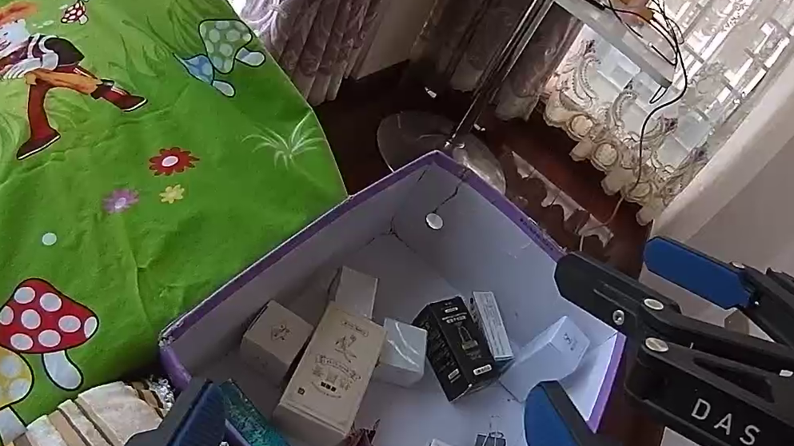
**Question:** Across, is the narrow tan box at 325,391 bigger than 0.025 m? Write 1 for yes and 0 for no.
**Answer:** 1

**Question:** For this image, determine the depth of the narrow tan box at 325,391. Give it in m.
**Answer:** Somewhere near 0.331 m.

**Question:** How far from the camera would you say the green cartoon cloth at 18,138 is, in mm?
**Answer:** Close to 287 mm.

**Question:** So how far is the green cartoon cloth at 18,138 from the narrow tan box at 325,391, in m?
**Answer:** Estimated: 0.292 m.

